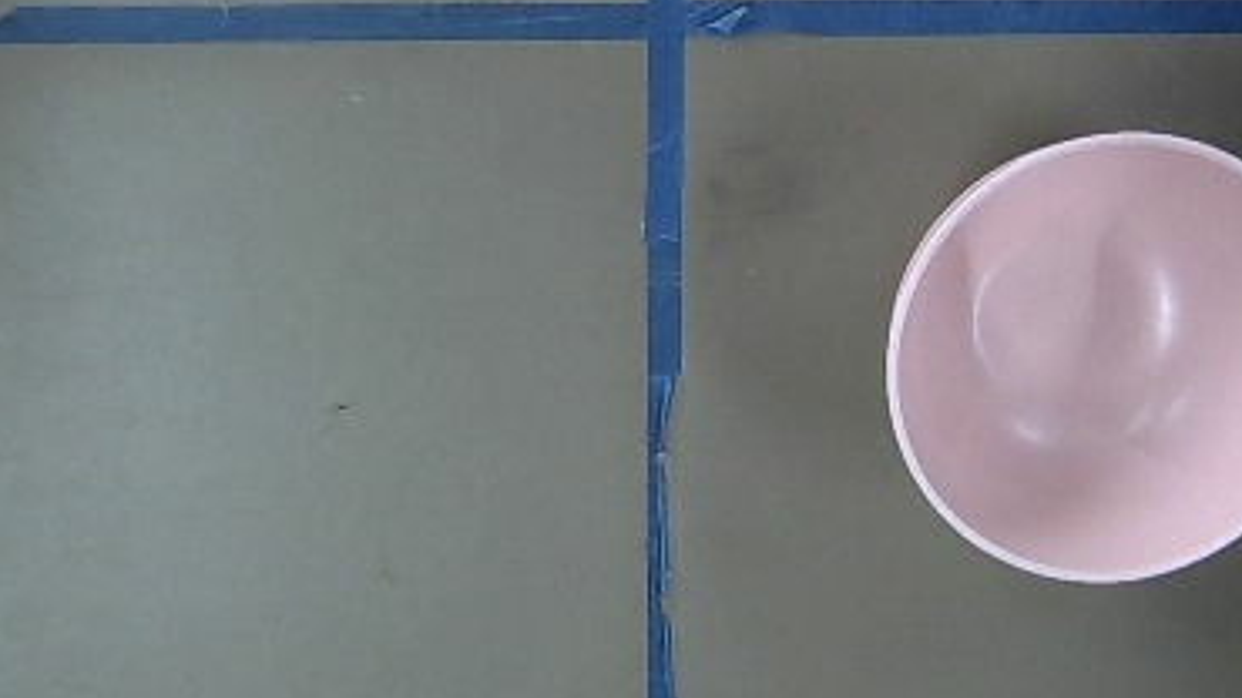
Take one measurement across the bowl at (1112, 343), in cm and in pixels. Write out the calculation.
True size: about 11.7 cm
Opposite edges: (1116, 135), (1116, 582)
Apparent size = 582 - 135 = 447 px
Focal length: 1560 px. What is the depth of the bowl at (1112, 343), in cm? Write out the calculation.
Distance = focal length * true size / apparent size = 1560 * 11.7 / 447 = 40.8 cm
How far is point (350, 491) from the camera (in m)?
0.448
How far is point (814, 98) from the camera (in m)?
0.433
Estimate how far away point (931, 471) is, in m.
0.405
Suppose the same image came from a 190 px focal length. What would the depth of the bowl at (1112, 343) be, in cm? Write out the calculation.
Distance = focal length * true size / apparent size = 190 * 11.7 / 447 = 5.0 cm
